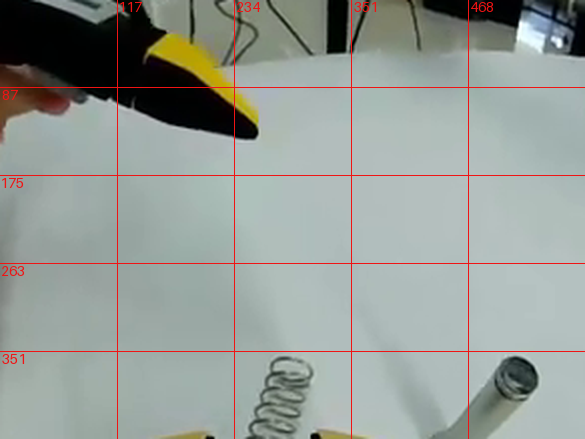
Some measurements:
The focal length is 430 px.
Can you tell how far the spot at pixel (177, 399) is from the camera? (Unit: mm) Approx. 140 mm
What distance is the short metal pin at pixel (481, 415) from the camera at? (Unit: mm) Approx. 95 mm
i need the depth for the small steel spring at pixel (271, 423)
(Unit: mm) Approx. 132 mm
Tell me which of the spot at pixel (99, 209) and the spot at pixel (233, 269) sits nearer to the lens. The spot at pixel (233, 269)
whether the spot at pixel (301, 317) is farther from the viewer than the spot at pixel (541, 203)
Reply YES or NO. NO
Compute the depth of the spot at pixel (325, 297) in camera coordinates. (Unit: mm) Approx. 180 mm
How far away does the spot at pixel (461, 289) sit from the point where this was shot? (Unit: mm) Approx. 184 mm
